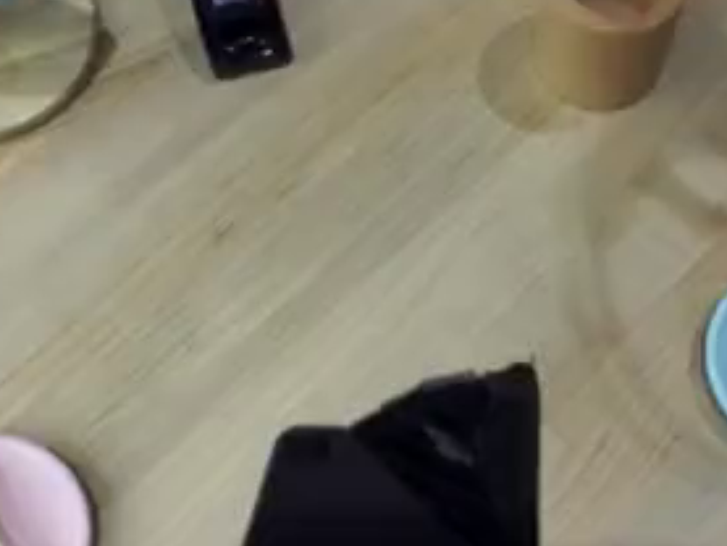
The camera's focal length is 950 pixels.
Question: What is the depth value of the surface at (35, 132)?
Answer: Approximately 43.2 centimeters

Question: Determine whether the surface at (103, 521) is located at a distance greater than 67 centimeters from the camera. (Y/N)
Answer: N

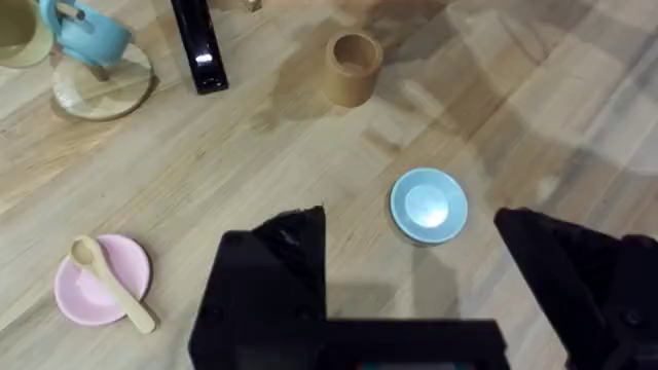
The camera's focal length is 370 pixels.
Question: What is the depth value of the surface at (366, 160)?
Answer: Approximately 40.2 centimeters

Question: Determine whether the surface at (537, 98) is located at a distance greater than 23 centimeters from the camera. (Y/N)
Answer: Y

